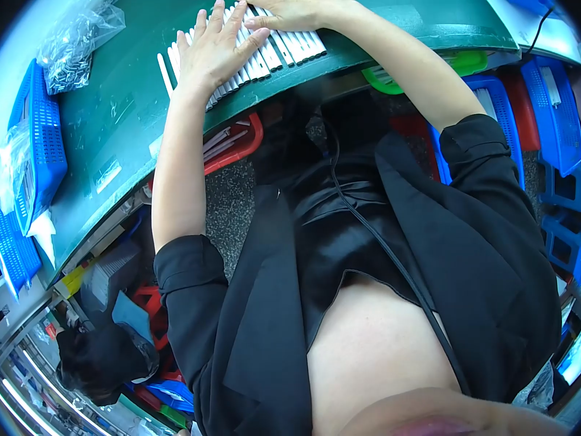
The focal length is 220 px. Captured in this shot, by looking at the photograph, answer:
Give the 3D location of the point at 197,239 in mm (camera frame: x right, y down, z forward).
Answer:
(-118, 27, 265)

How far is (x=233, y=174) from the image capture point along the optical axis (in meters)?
1.133

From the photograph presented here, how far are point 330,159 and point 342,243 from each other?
26.2 centimetres

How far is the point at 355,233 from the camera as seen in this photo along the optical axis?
0.754 ft

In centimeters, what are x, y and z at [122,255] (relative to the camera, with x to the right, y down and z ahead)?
(-113.3, 23.3, 117.9)

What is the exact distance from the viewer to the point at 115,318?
110.5 cm

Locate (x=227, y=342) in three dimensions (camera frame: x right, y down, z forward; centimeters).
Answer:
(-6.0, 11.6, 18.0)

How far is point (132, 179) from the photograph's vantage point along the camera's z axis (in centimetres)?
32.7

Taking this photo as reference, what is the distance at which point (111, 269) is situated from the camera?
108.8cm

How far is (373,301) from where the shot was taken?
16.3 cm

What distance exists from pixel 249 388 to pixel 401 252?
0.594 ft

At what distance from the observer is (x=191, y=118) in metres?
0.229

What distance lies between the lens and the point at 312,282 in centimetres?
19.5

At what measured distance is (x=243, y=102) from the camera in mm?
278
